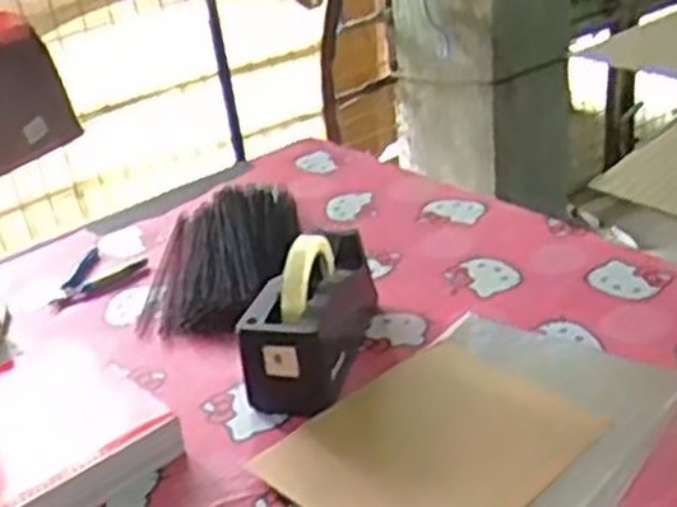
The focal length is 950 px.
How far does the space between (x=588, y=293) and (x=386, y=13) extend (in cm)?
153.0

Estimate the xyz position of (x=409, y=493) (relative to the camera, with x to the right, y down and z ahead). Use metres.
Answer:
(0.056, 0.188, 0.741)

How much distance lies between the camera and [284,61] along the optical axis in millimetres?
2183

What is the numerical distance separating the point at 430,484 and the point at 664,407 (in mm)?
233

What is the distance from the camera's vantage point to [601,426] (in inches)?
31.44

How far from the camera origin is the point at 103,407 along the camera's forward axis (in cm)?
86.4

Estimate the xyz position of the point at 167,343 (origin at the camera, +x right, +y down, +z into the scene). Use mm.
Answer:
(-179, 94, 996)

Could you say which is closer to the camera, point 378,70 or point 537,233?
point 537,233

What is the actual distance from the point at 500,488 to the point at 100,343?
47.9cm

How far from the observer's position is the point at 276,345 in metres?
0.84

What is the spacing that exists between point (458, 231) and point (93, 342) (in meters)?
0.45

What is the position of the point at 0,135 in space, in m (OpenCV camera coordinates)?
(-0.613, -0.214, 1.724)

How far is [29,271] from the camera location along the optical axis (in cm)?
117.0

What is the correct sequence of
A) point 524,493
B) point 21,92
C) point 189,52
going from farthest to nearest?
point 189,52 > point 21,92 > point 524,493

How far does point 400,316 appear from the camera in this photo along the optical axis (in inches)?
38.82

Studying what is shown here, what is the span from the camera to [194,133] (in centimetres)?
206.1

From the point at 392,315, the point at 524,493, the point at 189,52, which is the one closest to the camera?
the point at 524,493

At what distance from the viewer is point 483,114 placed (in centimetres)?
217.8

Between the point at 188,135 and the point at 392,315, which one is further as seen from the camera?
the point at 188,135

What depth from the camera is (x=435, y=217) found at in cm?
120.7

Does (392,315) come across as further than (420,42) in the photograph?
No

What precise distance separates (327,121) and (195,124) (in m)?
0.36

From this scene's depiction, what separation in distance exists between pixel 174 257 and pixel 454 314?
35.0 cm
